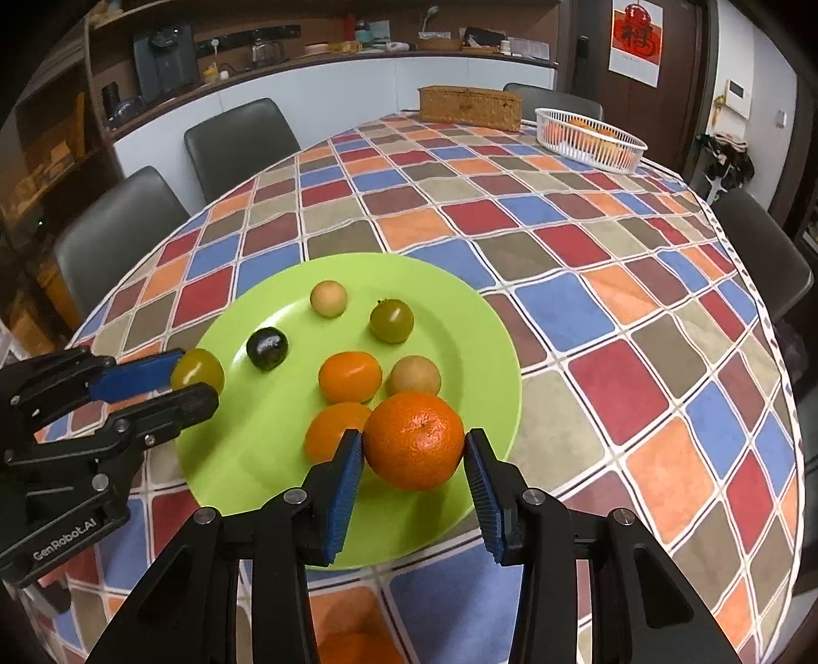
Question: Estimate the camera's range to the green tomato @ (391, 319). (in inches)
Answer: 7.6 in.

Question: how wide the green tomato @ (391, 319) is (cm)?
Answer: 2.9 cm.

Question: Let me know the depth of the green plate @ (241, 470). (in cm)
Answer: 14.9 cm.

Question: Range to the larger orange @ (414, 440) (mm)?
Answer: 108 mm.

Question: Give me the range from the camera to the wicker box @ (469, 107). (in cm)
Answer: 57.9 cm.

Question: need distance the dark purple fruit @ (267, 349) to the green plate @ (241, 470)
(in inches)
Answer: 3.1 in.

